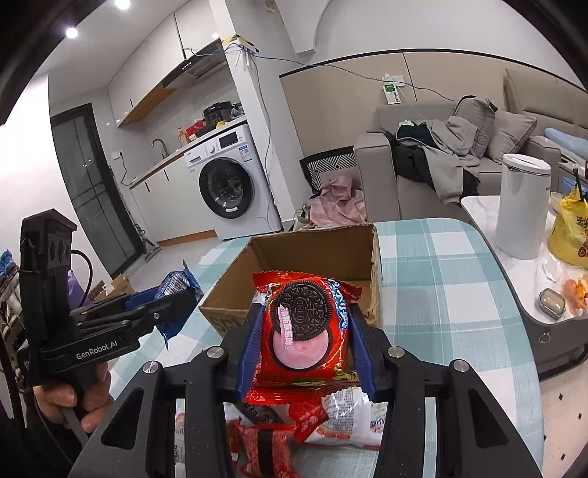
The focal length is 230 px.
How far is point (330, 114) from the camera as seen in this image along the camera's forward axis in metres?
1.561

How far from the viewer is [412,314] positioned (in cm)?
26.6

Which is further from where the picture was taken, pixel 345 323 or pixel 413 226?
pixel 413 226

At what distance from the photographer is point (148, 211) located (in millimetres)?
2093

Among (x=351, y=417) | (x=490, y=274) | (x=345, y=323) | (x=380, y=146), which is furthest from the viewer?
(x=380, y=146)

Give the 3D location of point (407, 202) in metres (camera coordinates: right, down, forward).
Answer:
(0.542, -0.276, 1.079)

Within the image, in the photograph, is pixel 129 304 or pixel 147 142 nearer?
pixel 129 304

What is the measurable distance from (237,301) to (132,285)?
2194 mm

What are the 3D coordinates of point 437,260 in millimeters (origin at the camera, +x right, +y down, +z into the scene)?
(223, 9, 332)

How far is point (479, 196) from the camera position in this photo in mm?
629

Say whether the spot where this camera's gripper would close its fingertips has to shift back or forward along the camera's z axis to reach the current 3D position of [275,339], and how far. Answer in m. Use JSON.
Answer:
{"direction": "back", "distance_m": 0.034}

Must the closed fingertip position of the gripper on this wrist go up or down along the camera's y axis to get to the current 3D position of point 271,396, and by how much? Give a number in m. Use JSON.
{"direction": "down", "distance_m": 0.032}

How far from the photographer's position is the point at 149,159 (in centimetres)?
211.9

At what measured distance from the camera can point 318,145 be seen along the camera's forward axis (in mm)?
1758

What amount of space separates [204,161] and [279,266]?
147.5 cm

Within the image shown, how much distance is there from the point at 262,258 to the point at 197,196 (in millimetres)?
1722

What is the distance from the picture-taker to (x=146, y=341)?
356mm

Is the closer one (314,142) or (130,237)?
(314,142)

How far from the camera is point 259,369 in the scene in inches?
3.62

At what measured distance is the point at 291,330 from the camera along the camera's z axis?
96 mm

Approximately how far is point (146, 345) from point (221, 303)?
0.848 ft

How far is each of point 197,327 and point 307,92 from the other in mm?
1850

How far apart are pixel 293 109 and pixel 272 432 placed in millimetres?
2004

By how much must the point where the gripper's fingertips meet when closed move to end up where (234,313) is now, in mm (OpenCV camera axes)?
(-72, 23, 84)

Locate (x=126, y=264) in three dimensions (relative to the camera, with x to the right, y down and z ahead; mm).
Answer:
(-2031, 110, 1972)

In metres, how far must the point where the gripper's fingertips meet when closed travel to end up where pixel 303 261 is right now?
0.216

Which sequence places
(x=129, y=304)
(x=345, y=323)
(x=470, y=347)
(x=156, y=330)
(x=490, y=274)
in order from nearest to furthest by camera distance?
(x=345, y=323) → (x=129, y=304) → (x=470, y=347) → (x=490, y=274) → (x=156, y=330)
